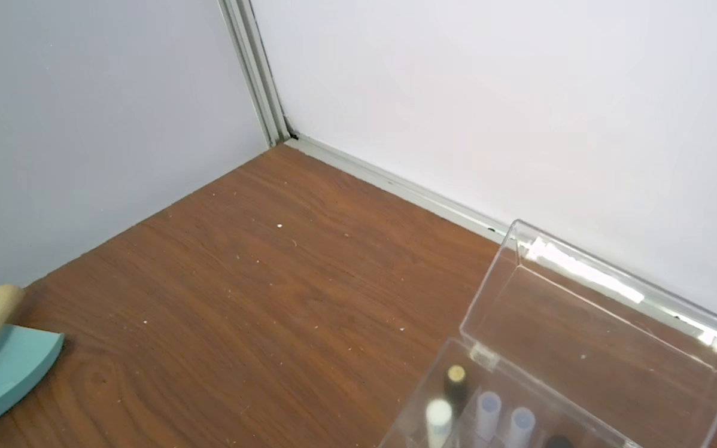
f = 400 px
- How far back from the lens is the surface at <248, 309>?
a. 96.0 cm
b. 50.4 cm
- b
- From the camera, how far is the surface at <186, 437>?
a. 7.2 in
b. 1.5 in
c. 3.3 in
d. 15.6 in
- d
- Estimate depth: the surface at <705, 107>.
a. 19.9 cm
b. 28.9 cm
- b
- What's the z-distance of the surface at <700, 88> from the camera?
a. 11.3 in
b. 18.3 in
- a
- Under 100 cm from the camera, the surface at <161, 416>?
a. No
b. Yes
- b
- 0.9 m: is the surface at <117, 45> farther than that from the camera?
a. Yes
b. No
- b
